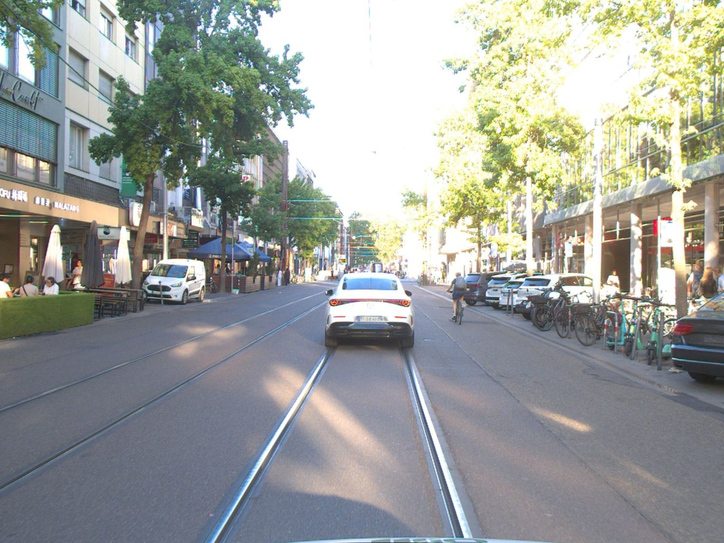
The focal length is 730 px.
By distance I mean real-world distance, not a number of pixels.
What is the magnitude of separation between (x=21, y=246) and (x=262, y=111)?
10.2 metres

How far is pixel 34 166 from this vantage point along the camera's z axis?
28.8 meters

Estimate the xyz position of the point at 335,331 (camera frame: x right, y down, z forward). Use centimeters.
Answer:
(-49, 107, 1390)

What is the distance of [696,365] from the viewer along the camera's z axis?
34.8 feet

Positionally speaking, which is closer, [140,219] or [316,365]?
[316,365]

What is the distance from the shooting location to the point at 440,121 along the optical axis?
43972 mm

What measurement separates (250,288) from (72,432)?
132 feet

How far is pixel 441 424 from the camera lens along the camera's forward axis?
7363 millimetres

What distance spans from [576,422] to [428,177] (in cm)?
3748

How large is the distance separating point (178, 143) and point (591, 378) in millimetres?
20477

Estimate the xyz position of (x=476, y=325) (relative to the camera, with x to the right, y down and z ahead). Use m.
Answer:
(3.48, 1.55, 22.15)

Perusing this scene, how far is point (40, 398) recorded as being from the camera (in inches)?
349

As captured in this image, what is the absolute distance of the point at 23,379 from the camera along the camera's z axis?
34.0 feet

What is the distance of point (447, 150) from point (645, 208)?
55.7ft

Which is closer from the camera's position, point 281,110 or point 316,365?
point 316,365

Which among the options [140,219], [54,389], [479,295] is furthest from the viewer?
[479,295]

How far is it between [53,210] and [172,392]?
1757cm

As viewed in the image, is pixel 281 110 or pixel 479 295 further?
pixel 479 295

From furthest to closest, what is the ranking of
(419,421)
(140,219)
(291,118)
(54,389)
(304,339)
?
1. (140,219)
2. (291,118)
3. (304,339)
4. (54,389)
5. (419,421)

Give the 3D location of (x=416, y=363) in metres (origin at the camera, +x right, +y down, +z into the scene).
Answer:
(0.92, 1.48, 12.41)

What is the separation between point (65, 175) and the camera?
102 ft

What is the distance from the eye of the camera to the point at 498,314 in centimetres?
2880

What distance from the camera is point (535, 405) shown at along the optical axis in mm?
8532
